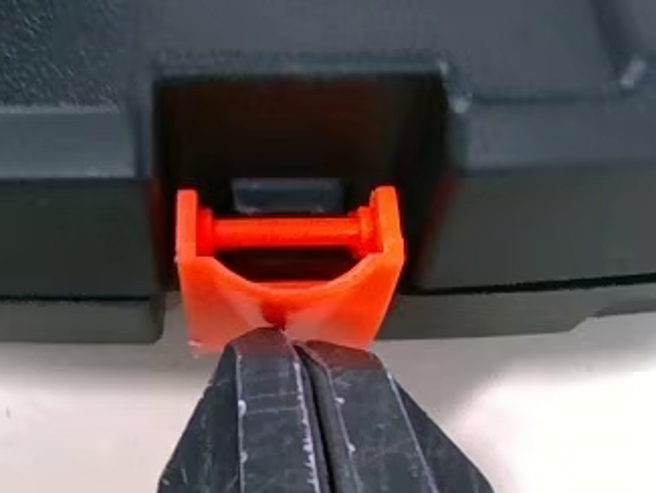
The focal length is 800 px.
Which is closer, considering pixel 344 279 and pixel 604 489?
pixel 344 279

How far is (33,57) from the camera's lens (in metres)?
0.09

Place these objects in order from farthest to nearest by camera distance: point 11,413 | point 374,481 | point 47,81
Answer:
1. point 11,413
2. point 47,81
3. point 374,481

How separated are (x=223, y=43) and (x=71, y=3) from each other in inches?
0.73

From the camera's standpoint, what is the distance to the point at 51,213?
0.285ft

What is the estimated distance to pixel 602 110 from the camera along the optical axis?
9.1 centimetres

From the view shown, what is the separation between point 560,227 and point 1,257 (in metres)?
0.07

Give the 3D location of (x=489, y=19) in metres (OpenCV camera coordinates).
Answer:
(0.018, -0.026, 0.098)

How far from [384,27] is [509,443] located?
74mm

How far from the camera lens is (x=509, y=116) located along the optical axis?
90 mm

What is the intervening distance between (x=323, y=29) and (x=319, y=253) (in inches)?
1.01

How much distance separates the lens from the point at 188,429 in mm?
74

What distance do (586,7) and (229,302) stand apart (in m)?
0.05

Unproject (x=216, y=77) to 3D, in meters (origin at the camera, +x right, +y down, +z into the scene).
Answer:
(-0.012, -0.018, 0.088)

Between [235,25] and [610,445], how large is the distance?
0.305 ft

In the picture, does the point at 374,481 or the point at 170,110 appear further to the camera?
the point at 170,110

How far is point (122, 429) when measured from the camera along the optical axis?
0.415ft

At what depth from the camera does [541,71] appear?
0.09m

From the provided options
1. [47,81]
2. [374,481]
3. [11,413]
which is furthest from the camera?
[11,413]

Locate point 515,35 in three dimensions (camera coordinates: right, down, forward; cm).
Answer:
(2.1, -2.4, 9.7)

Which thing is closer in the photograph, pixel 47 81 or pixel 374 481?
pixel 374 481

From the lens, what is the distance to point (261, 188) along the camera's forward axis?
95 millimetres

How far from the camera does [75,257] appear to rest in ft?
0.31
